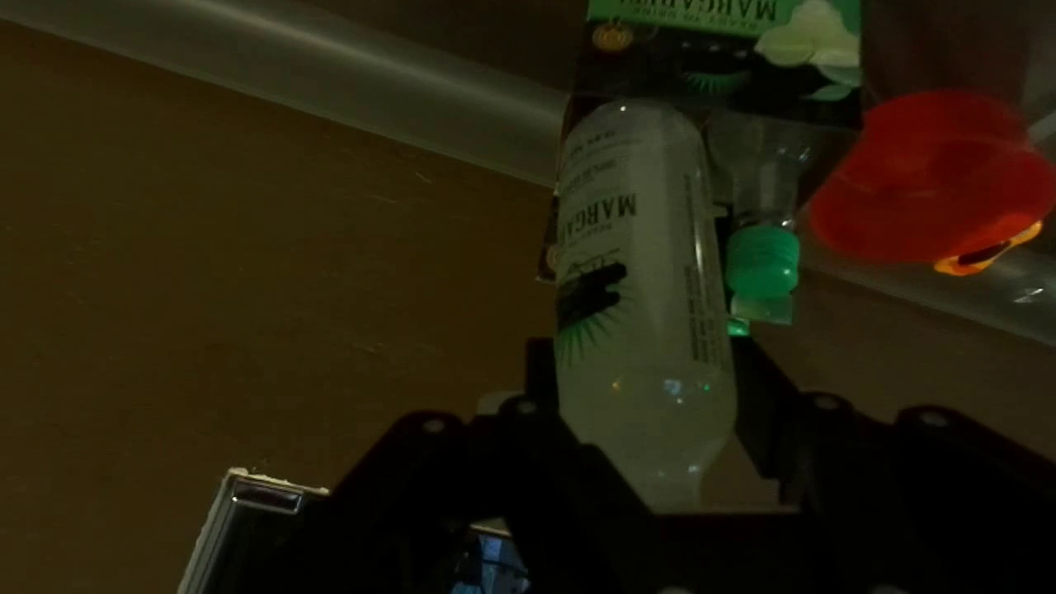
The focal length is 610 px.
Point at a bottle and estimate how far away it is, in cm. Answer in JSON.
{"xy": [647, 388], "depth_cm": 14.7}
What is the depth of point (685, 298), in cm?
15.7
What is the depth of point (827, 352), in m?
0.515
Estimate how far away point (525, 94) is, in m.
0.410
